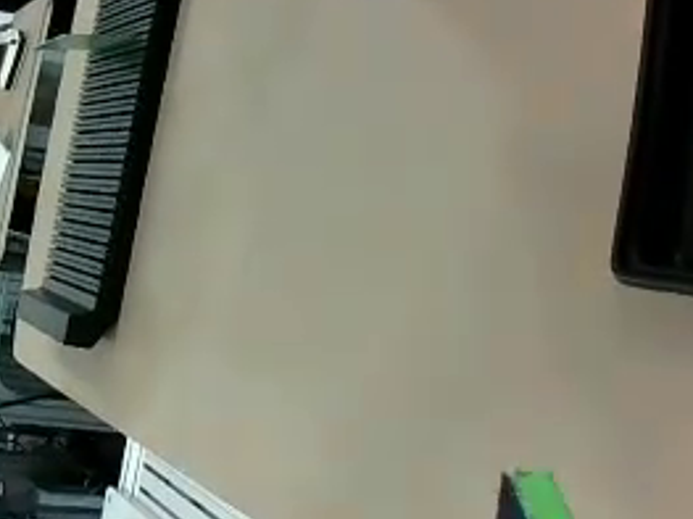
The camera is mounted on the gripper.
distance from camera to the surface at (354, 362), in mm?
556 mm
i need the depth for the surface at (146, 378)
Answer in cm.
78.5 cm
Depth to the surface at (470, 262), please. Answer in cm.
48.6 cm
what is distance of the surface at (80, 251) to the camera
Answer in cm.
89.2 cm
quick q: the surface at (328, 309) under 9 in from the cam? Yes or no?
no
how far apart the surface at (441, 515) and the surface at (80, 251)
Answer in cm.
53.9 cm
